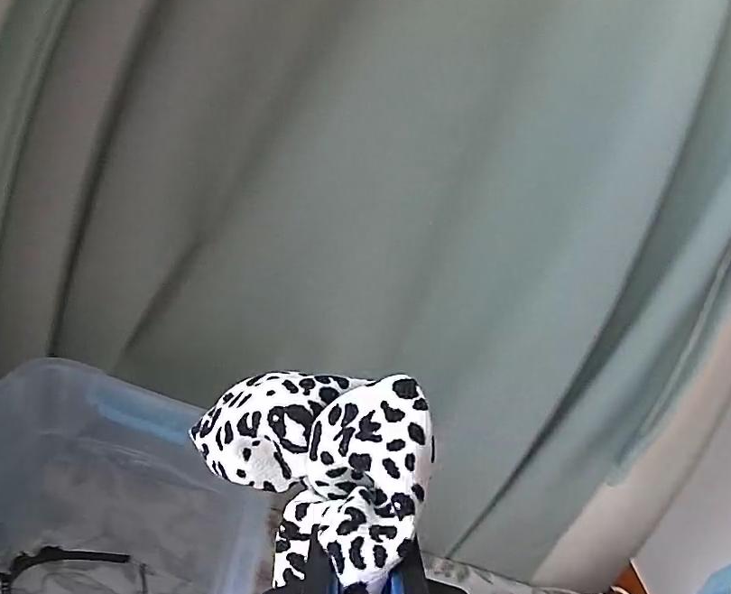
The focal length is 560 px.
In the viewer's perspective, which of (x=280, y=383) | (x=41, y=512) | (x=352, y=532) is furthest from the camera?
(x=41, y=512)

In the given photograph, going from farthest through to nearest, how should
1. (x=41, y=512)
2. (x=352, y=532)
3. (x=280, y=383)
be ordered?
(x=41, y=512) → (x=280, y=383) → (x=352, y=532)

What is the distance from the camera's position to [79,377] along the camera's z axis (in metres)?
0.370

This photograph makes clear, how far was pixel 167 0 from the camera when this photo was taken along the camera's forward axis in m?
0.381

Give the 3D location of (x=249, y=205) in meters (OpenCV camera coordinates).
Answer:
(-0.092, -0.076, 0.438)

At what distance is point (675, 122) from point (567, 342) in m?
0.222

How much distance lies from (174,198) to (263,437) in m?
0.352

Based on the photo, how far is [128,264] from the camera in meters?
0.447

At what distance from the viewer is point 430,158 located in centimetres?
43.4

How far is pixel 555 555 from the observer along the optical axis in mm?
586

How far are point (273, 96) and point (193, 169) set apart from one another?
8.8 centimetres

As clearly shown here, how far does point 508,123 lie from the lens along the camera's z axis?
431 millimetres

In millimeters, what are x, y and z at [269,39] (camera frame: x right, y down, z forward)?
(-74, -209, 406)

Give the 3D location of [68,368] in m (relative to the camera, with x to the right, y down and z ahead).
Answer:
(-0.220, 0.047, 0.366)

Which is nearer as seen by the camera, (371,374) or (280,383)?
(280,383)

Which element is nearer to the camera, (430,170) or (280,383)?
(280,383)

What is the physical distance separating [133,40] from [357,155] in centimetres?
20.1

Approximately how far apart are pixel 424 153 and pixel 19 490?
42.7 cm

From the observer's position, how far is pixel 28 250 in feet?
1.283

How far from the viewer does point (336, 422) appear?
12.6 cm

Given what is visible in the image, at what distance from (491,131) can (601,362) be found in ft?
0.771

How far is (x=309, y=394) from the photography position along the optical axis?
0.134 metres
